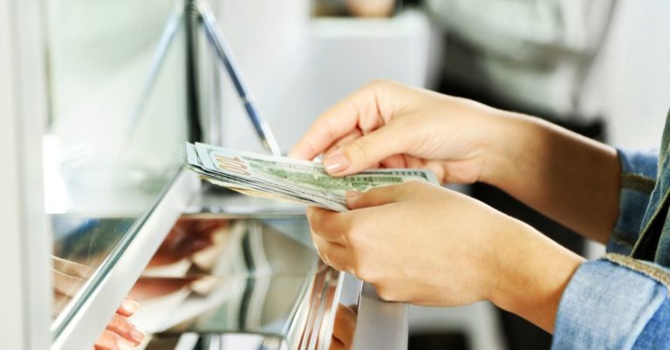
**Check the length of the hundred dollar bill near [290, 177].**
14.8 cm

